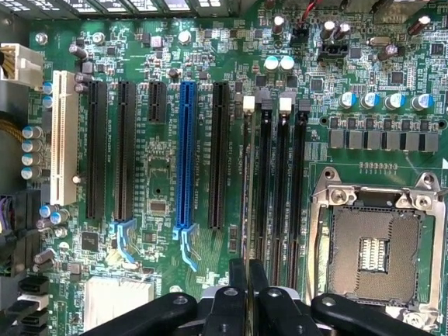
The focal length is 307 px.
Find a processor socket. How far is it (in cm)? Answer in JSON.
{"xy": [374, 245], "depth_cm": 18.3}
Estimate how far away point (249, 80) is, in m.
0.19
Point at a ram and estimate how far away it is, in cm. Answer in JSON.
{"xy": [247, 196], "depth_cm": 19.0}
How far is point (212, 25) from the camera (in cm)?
19.3
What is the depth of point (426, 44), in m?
0.18
